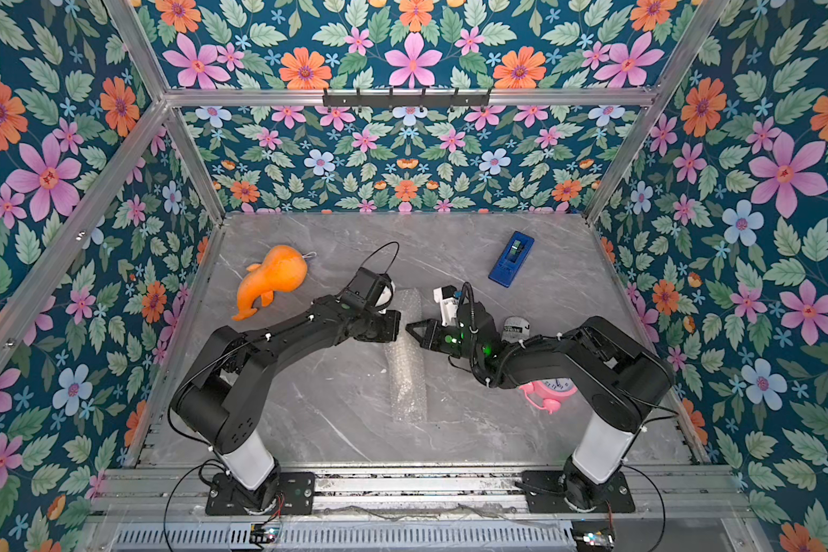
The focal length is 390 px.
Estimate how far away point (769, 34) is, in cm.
69.6
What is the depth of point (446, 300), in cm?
86.4
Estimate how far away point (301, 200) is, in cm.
122.2
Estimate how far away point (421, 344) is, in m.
0.826
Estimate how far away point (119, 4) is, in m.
0.779
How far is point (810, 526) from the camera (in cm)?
63.5
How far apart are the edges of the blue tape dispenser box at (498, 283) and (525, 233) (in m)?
0.164
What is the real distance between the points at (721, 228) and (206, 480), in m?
1.140
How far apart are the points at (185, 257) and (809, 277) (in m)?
1.341
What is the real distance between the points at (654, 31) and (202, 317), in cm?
125.5
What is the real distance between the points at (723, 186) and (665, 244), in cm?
19.6
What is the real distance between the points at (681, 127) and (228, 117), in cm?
109.3
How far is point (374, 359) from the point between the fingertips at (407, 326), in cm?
11.0
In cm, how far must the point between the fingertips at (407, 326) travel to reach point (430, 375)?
12.2
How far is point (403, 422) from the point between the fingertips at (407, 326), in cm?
20.5
